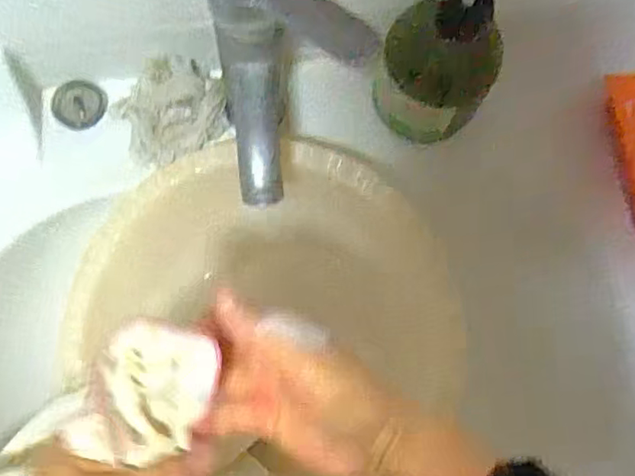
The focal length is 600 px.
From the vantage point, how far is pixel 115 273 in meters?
0.473

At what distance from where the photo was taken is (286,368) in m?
0.282

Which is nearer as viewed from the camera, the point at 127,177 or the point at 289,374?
the point at 289,374

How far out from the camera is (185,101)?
18.07 inches

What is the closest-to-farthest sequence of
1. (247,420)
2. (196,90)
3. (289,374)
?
(289,374) → (247,420) → (196,90)

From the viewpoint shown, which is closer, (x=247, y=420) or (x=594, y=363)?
(x=247, y=420)

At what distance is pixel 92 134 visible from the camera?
1.555 ft

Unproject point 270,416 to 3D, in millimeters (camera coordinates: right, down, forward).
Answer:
(-25, 96, 317)

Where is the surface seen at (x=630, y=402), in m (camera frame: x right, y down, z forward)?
(0.241, 0.127, 0.474)

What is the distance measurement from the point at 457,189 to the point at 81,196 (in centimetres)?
31.0

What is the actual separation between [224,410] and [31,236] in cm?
24.3

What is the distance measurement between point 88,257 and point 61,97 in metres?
0.132

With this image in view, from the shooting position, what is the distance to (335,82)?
491mm

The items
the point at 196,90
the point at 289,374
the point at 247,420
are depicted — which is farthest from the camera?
the point at 196,90

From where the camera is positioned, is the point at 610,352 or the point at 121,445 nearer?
the point at 121,445

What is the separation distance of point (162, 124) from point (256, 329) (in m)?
0.241

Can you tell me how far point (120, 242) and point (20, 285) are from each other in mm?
83

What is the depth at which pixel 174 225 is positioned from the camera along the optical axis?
1.578 feet

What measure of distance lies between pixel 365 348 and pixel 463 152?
0.578ft

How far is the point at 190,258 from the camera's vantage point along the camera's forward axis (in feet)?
1.619

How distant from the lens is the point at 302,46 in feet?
1.596

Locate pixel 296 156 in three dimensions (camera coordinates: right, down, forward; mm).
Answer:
(-16, -60, 436)

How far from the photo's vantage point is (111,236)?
0.472 m
